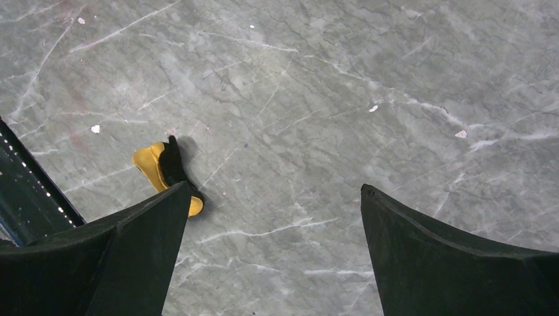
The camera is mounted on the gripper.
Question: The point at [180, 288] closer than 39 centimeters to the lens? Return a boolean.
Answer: True

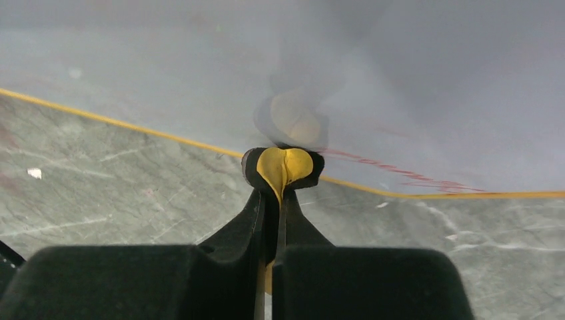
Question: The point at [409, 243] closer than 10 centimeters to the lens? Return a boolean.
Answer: False

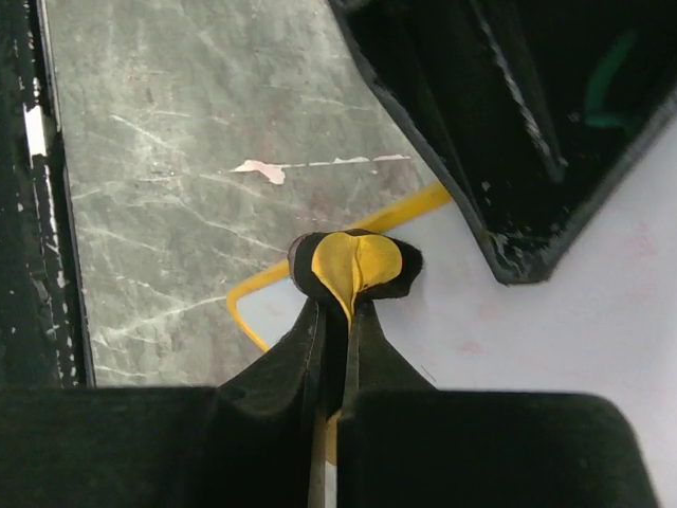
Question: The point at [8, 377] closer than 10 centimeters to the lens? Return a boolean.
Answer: False

